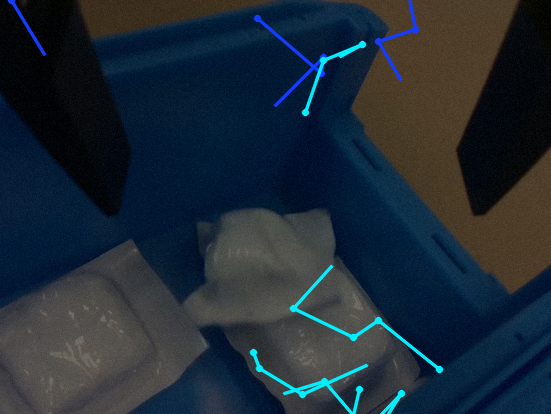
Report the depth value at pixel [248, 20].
Approximately 8.3 inches.

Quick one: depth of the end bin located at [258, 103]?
Roughly 9.3 inches.

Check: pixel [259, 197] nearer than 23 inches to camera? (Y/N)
Y

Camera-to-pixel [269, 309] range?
That's 9.3 inches.

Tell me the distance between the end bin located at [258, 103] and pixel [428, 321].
About 4.9 inches, straight-line.

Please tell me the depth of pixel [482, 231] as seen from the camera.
Its depth is about 11.9 inches.

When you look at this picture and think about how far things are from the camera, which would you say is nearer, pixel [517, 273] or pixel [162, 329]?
Pixel [162, 329], it seems.

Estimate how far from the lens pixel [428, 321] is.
Pixel [428, 321] sits about 9.6 inches away.

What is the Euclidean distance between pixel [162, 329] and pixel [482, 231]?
Straight line: 7.2 inches.

